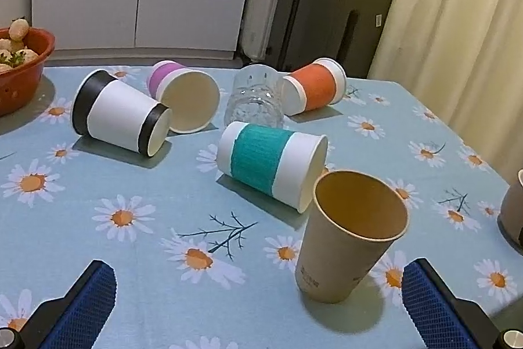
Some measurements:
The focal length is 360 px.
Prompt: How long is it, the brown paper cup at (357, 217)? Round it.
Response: Along its longest axis, the brown paper cup at (357, 217) measures 10cm.

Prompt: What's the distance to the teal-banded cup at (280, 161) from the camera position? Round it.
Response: The estimated depth of the teal-banded cup at (280, 161) from the camera is 31cm.

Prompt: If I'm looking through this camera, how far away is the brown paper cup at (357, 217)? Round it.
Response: The camera depth at the brown paper cup at (357, 217) is 27cm.

